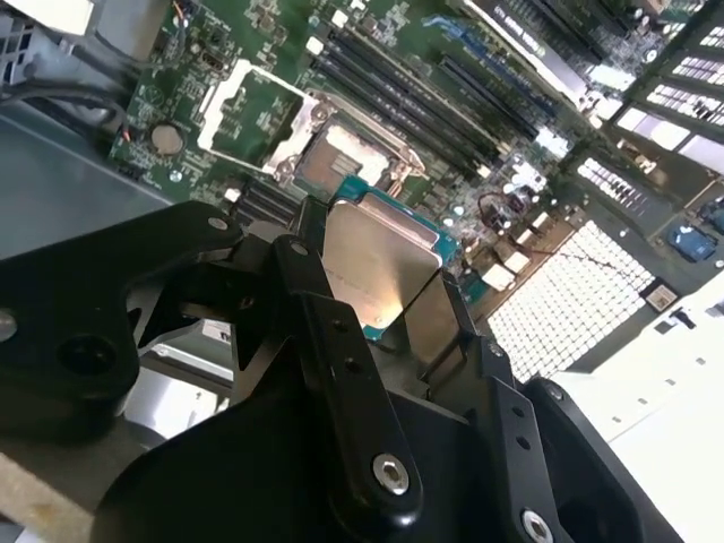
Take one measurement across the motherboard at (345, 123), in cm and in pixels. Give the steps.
True size ≈ 29.9 cm
Opposite edges: (130, 123), (598, 123)
Size in the image = 598 - 130 = 468 px
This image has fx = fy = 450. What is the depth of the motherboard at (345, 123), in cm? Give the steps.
Depth = focal length * true size / size in the image = 450 * 29.9 / 468 = 28.8 cm
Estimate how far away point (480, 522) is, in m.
0.070
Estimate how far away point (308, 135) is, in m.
0.308
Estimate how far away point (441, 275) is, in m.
0.150
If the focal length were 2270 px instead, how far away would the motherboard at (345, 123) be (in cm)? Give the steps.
Depth = focal length * true size / size in the image = 2270 * 29.9 / 468 = 145.0 cm
